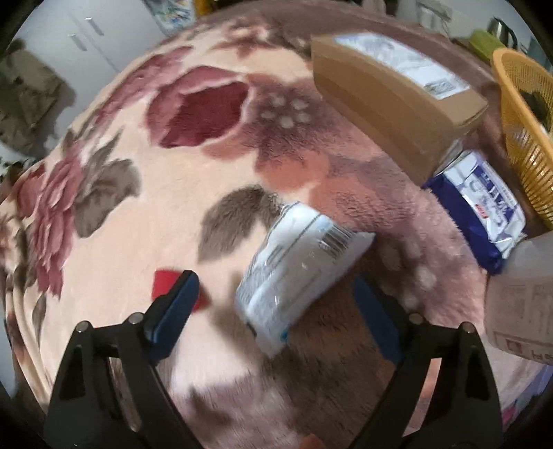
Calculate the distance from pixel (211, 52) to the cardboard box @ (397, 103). approximately 38.8cm
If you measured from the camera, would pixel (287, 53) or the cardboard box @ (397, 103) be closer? the cardboard box @ (397, 103)
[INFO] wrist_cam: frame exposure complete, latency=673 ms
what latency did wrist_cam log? The wrist_cam logged a latency of 673 ms.
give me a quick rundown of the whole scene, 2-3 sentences A black gripper is over a surface covered with a floral cloth, with a shiny silvery-white packet between its fingers and a small red object near the left finger. A brown box with a white label sits at the upper right, with a blue and white package below it. Part of a yellow basket-like item and a pale rounded object show at the right edge.
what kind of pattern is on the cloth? large floral print
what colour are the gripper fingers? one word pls Black
